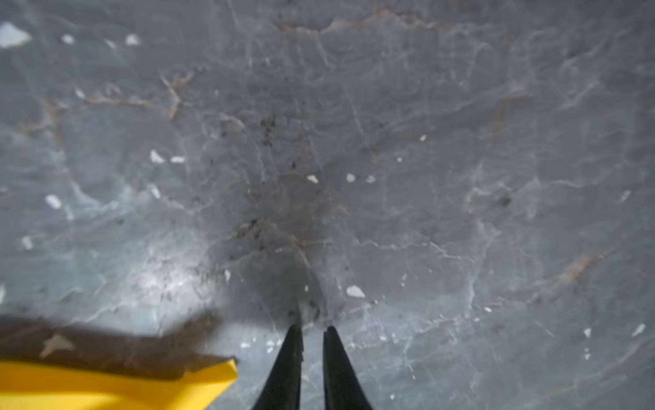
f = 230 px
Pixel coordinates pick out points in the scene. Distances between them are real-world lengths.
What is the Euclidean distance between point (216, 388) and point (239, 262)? 5.4 cm
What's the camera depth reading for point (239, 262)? 8.3 cm
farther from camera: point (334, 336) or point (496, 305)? point (496, 305)
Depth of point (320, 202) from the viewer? 8.1 cm
